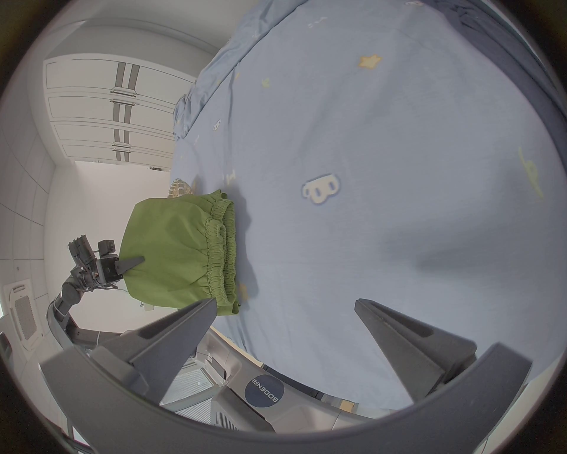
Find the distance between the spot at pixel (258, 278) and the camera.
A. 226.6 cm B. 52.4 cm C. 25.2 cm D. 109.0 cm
C. 25.2 cm
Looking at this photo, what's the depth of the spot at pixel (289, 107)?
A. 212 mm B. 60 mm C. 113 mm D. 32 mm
A. 212 mm
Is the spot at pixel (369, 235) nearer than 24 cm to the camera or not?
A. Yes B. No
A. Yes
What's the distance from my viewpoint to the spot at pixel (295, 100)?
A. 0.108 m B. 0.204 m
B. 0.204 m
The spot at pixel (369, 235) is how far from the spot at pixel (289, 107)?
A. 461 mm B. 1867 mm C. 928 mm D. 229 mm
D. 229 mm
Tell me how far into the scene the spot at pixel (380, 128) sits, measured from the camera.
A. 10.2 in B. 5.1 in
B. 5.1 in
